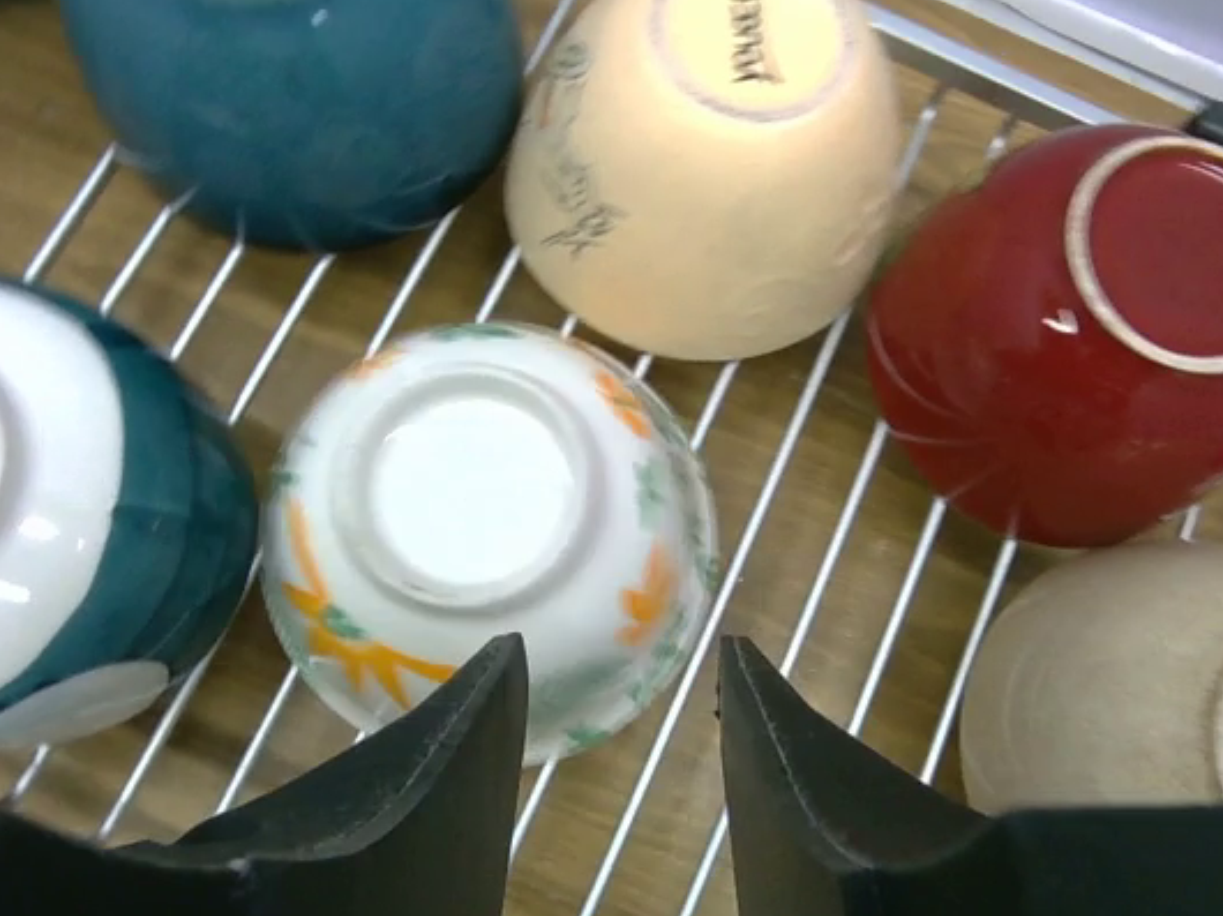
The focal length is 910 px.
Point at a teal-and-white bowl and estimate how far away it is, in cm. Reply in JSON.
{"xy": [28, 538], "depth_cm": 17.9}
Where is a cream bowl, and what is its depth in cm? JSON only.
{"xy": [709, 169], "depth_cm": 21.1}
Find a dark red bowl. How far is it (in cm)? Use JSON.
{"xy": [1067, 328], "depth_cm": 20.9}
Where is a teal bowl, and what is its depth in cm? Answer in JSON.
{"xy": [294, 86], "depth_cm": 21.2}
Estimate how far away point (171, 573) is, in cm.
20.1
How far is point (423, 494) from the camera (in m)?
0.193
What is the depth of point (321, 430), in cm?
20.1
